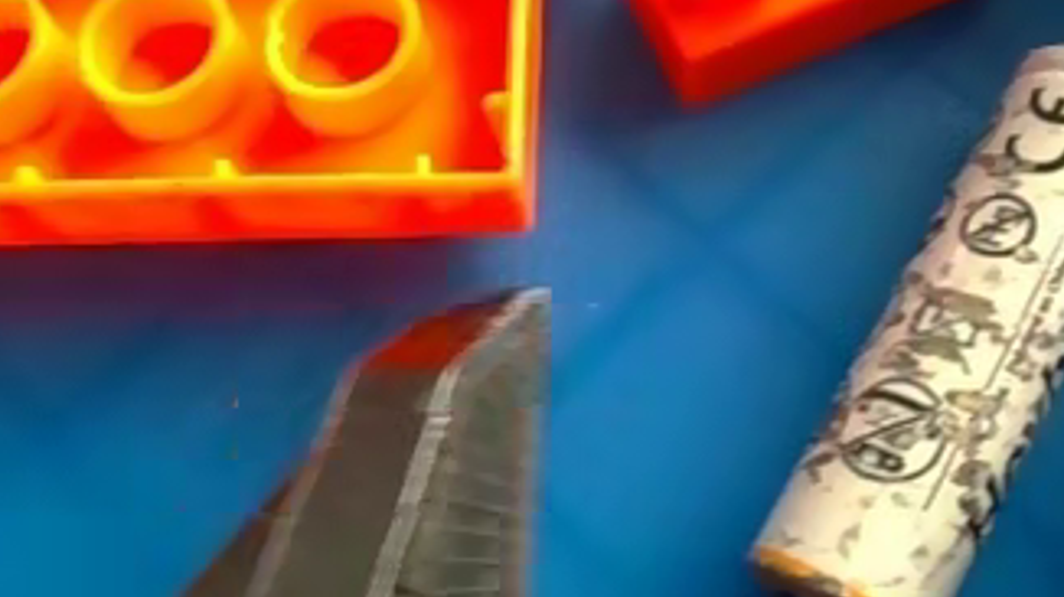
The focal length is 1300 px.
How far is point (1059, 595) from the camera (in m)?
0.10
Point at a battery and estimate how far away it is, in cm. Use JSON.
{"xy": [967, 344], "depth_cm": 9.3}
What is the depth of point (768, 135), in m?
0.12
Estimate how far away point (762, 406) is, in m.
0.10
